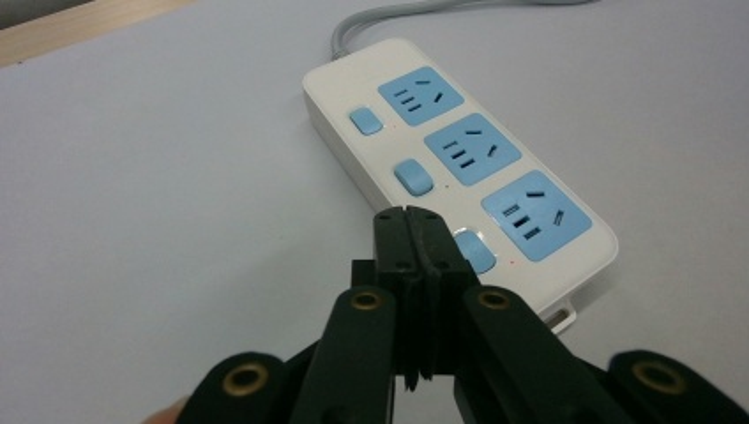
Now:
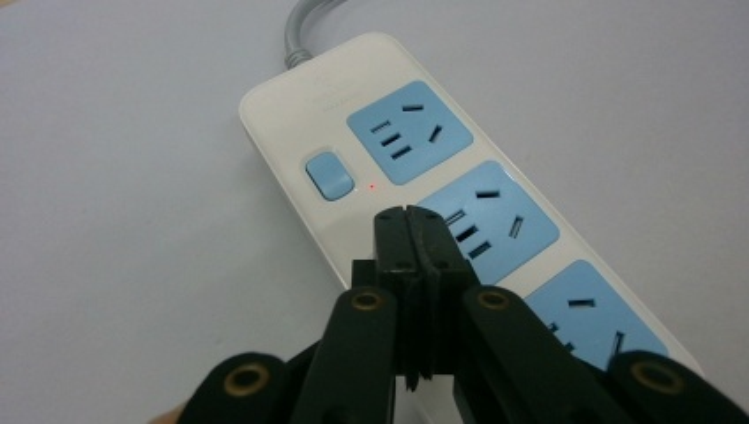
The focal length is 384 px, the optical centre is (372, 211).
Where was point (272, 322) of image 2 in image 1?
[320, 225]
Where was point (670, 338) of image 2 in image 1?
[593, 215]
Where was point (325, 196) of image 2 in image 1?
[363, 133]
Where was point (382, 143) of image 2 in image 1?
[402, 102]
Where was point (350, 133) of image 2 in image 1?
[380, 96]
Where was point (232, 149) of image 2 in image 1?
[290, 117]
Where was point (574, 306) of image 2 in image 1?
[530, 196]
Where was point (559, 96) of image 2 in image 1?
[530, 88]
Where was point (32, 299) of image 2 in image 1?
[148, 208]
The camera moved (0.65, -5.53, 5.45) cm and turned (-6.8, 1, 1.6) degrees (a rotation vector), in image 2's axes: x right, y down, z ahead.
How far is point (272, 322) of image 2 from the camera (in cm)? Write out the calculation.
Same point in image 1: (320, 225)
Lens distortion: small
Without the rotation = (320, 225) rotated by (6.8, -1, -1.6) degrees = (313, 181)
Disparity in y = 181 - 322 = -141 px
Pixels from centre = 181 - 211 = -30 px
Depth = (focal length * move down - pixels from centre * move ahead) / disparity = (384 * (-5.53) - (-30) * 5.45) / (-141) = (-2123.52 - (-163.5)) / (-141) = -1960.02 / (-141) = 13.9 cm
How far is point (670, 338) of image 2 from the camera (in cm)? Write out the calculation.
Same point in image 1: (593, 215)
Lens distortion: small
Without the rotation = (593, 215) rotated by (6.8, -1, -1.6) degrees = (585, 163)
Disparity in y = 163 - 338 = -175 px
Pixels from centre = 163 - 211 = -48 px
Depth = (focal length * move down - pixels from centre * move ahead) / disparity = (384 * (-5.53) - (-48) * 5.45) / (-175) = (-2123.52 - (-261.6)) / (-175) = -1861.92 / (-175) = 10.6 cm
